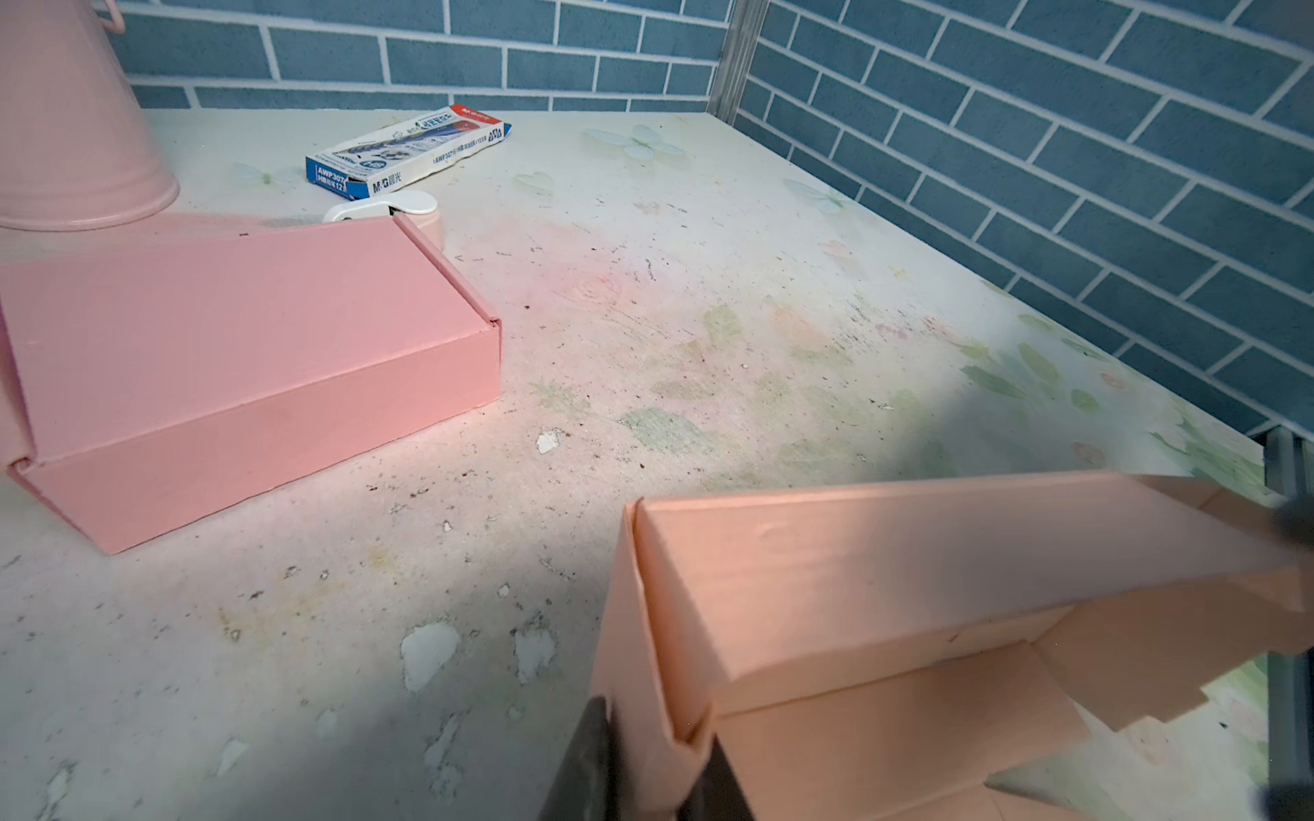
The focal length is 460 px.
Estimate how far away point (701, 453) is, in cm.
24.9
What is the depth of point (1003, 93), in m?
0.503
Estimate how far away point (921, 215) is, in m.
0.600
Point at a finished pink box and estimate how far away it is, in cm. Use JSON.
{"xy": [207, 369], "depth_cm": 16.1}
